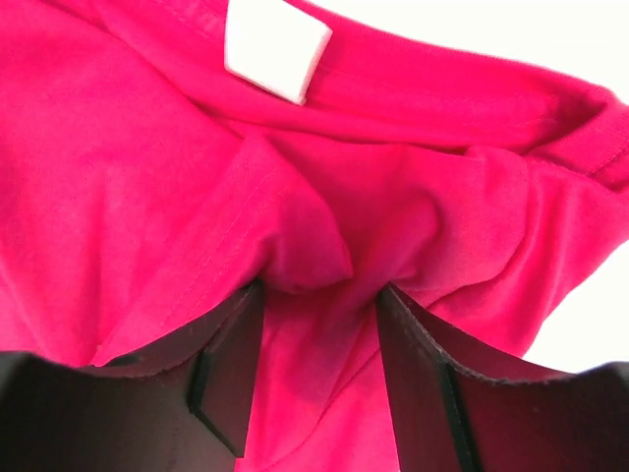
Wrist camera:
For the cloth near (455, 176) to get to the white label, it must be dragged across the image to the left.
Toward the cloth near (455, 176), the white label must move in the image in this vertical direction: down.
